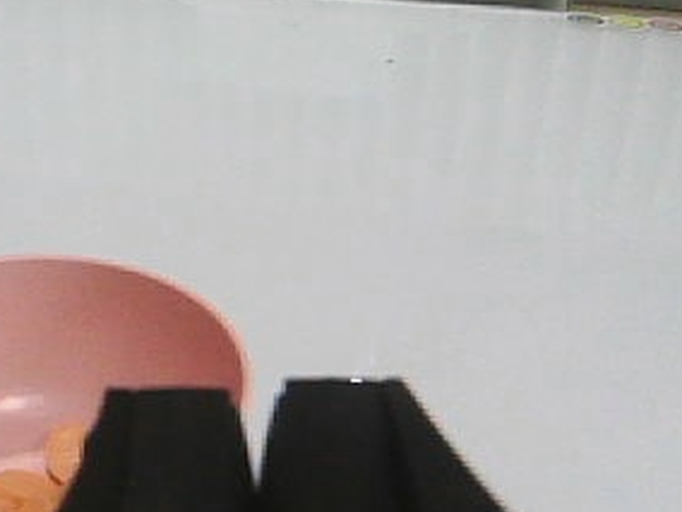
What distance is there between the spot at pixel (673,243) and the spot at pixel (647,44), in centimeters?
It's about 27.5 centimeters.

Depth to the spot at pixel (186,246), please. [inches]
The camera is 20.9 inches from the spot at pixel (186,246).

